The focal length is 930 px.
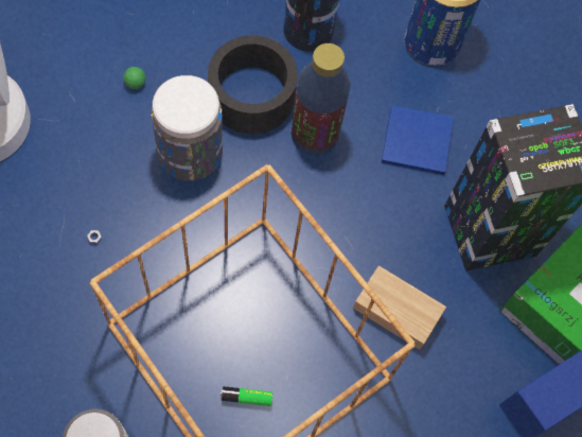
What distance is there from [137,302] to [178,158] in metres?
0.15

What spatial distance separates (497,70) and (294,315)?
382 mm

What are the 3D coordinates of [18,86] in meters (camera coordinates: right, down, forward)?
(-0.300, -0.146, 1.015)

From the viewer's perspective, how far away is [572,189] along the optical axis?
83.4 cm

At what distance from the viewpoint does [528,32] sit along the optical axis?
1.12 m

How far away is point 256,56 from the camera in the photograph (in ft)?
3.47

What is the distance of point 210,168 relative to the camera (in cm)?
100.2

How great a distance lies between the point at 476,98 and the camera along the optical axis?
1079 millimetres

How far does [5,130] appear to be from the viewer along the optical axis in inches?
38.93

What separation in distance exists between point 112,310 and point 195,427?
0.13m

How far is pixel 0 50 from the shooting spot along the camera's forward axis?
957mm

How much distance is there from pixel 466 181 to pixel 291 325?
229 mm

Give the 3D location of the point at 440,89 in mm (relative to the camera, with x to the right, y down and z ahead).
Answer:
(171, -148, 1080)

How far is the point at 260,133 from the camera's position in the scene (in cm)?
104.4
